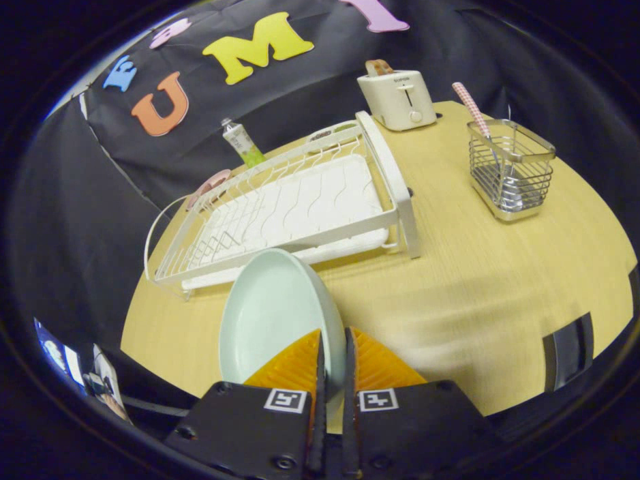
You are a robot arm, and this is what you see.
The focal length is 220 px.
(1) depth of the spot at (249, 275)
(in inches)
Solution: Roughly 9.1 inches from the viewpoint.
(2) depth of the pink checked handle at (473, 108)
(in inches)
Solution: Roughly 7.0 inches from the viewpoint.
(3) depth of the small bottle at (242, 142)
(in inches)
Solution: Roughly 20.5 inches from the viewpoint.
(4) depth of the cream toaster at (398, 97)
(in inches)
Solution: Roughly 13.5 inches from the viewpoint.
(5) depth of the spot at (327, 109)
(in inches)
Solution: Roughly 25.5 inches from the viewpoint.
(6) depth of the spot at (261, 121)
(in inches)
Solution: Roughly 26.8 inches from the viewpoint.
